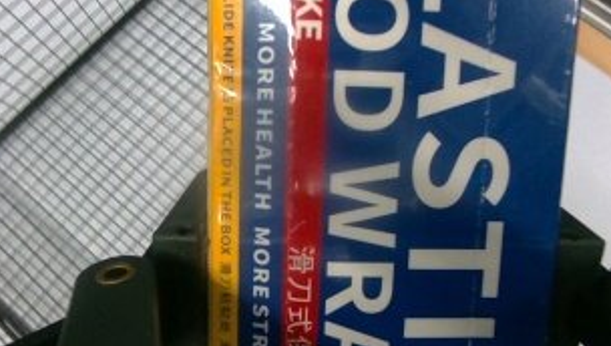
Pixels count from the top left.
Query: the depth at the box at 406,176?
Result: 62 mm
Query: What is the distance between the camera and the surface at 268,188?
Result: 63 mm
